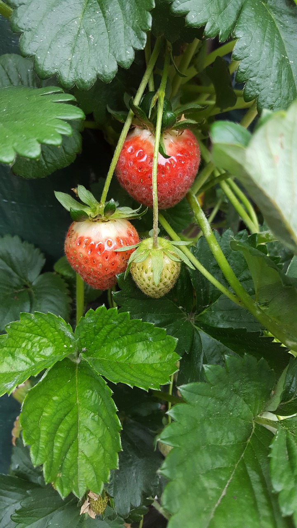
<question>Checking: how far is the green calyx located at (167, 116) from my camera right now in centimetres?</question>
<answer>I'd say 20.1 cm.</answer>
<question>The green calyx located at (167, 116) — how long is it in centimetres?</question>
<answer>I make the green calyx located at (167, 116) about 3.7 cm.</answer>
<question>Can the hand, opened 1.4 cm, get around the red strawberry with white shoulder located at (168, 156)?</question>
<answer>no</answer>
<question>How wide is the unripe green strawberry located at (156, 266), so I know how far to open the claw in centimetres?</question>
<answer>Best guess: 2.1 cm.</answer>
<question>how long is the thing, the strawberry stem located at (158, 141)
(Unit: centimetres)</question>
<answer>7.5 cm or so.</answer>
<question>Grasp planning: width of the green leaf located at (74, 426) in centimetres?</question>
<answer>Something like 3.5 cm.</answer>
